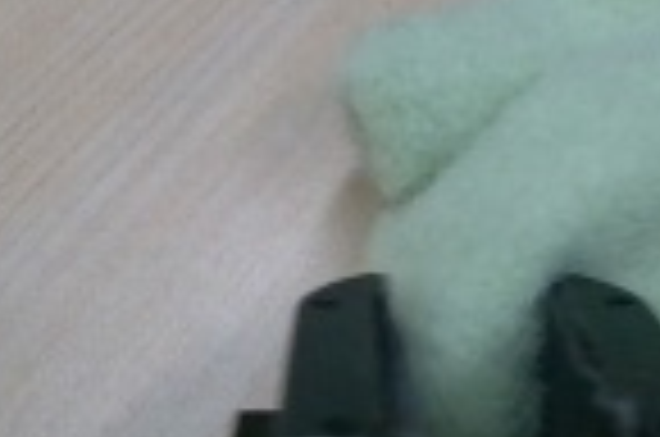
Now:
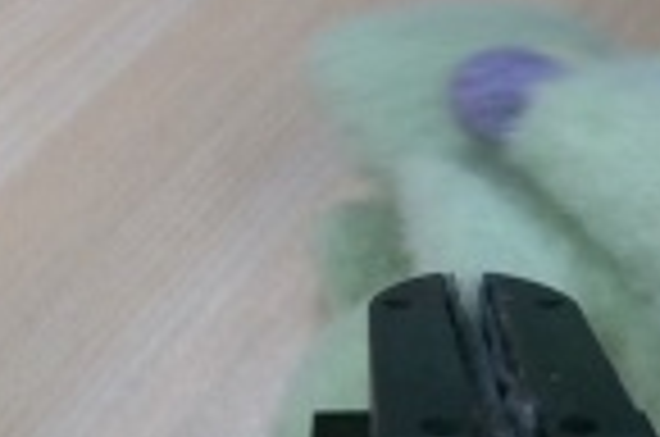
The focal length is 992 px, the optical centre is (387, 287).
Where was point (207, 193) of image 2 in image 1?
out of view
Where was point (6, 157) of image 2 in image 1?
out of view
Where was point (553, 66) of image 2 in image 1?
moved
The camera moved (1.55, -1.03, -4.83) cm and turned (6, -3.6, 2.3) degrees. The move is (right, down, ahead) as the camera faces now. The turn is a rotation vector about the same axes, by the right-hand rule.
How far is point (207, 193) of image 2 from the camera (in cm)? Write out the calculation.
Same point in image 1: out of view, so can't triangulate
Estimated depth: about 20.0 cm
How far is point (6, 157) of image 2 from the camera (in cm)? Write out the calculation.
Same point in image 1: out of view, so can't triangulate
Estimated depth: about 20.3 cm
